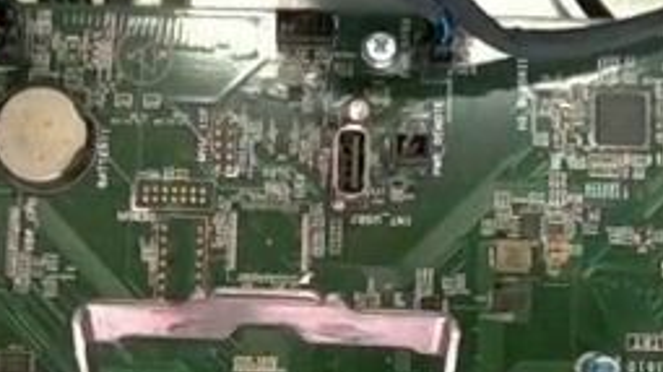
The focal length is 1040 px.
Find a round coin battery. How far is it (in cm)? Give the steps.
Position in the image: (37, 128)
Edges: (2, 98), (79, 176)
Span in pixels = sqrt((79 - 2)^2 + (176 - 98)^2) = 110 px
Physical span ≈ 2.3 cm
Distance from the camera = focal length * physical span / span in pixels = 1040 * 2.3 / 110 = 21.7 cm
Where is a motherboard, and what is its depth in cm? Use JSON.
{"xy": [638, 240], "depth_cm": 21.7}
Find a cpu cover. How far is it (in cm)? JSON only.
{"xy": [269, 321], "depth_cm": 21.6}
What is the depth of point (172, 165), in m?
0.22
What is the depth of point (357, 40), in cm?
22.2
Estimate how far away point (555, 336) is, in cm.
21.6
